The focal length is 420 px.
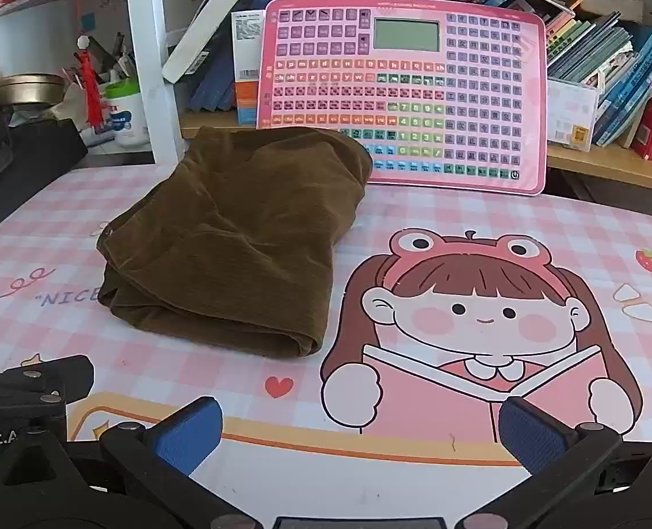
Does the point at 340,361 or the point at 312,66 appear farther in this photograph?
the point at 312,66

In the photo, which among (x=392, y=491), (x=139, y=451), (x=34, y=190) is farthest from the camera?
(x=34, y=190)

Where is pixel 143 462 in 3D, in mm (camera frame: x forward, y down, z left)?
(70, 37, 36)

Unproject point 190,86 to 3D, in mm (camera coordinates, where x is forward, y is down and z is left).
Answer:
(534, -245, 186)

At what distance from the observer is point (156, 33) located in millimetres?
427

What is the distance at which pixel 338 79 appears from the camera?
0.426m

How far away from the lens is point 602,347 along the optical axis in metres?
0.247

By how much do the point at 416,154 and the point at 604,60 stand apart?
0.907 ft

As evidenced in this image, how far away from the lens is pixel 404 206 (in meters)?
0.405

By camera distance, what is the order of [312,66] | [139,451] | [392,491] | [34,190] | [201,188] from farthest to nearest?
1. [34,190]
2. [312,66]
3. [201,188]
4. [392,491]
5. [139,451]

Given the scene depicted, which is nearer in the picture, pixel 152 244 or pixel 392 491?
pixel 392 491

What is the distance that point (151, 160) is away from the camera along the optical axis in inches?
23.08

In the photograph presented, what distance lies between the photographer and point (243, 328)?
0.255m

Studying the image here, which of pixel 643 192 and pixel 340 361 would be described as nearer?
pixel 340 361

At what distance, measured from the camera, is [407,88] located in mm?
419

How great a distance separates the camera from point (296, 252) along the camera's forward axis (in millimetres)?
263

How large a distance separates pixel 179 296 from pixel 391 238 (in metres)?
0.184

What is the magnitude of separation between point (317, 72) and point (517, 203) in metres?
0.250

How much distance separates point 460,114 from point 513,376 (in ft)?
0.953

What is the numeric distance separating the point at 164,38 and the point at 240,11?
97 mm

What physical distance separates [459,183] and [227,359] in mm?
299

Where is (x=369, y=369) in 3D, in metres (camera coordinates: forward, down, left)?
(0.248, 0.062, -0.026)

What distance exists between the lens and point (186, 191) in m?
0.321
